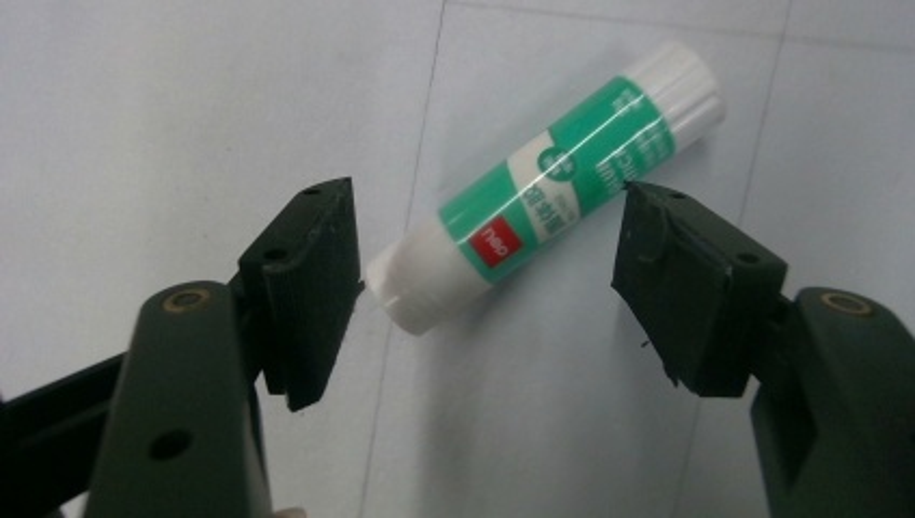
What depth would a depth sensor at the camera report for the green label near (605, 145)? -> ~11.0 centimeters
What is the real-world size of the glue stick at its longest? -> ~9.5 centimeters
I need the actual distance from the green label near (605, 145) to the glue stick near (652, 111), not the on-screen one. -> ~1.3 centimeters
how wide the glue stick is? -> ~2.3 centimeters
